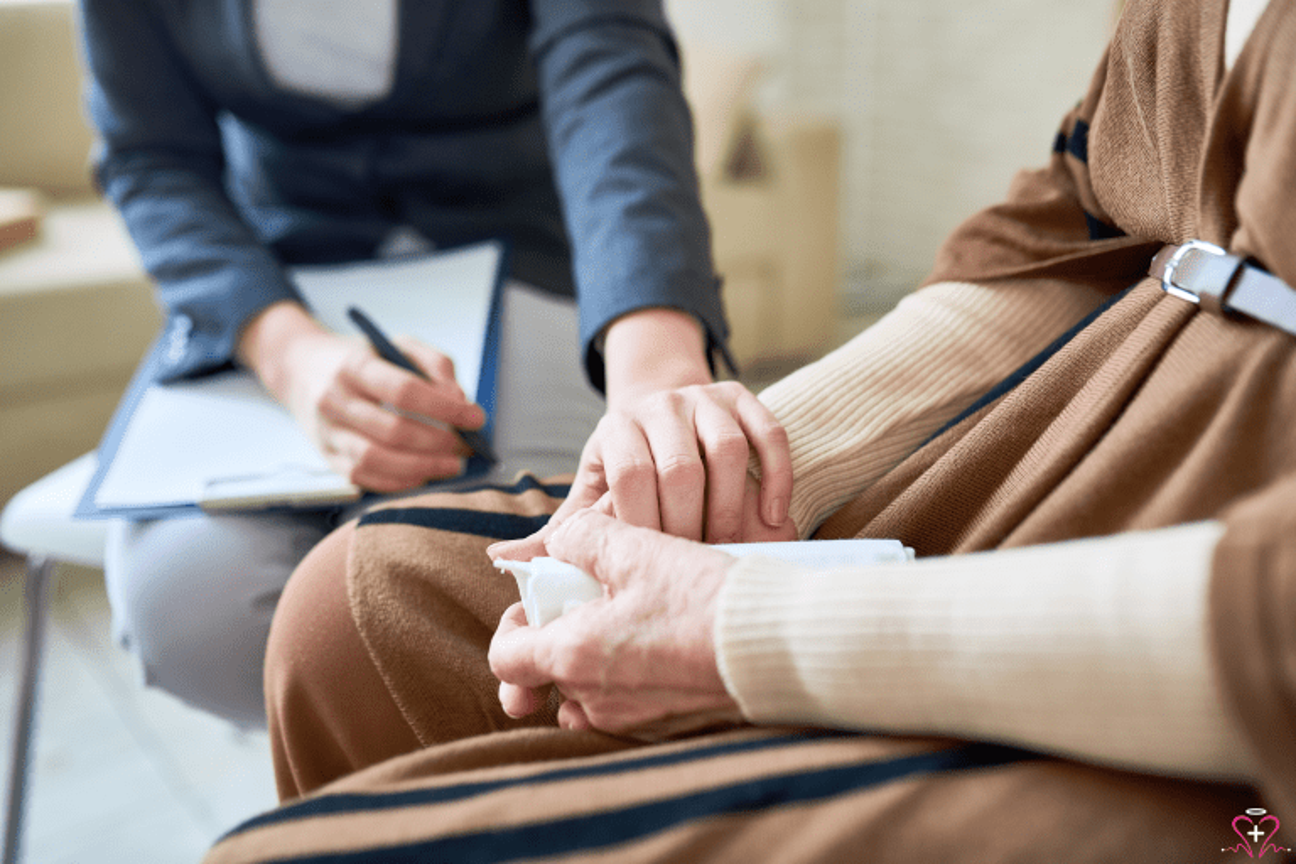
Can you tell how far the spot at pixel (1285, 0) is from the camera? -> 43.3 cm
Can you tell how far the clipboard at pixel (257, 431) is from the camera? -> 74.8 cm
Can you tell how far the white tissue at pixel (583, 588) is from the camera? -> 47.4 cm
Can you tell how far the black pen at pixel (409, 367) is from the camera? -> 70.2 cm
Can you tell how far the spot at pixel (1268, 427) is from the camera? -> 43.6 cm
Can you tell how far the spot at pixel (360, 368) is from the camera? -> 69.4 cm
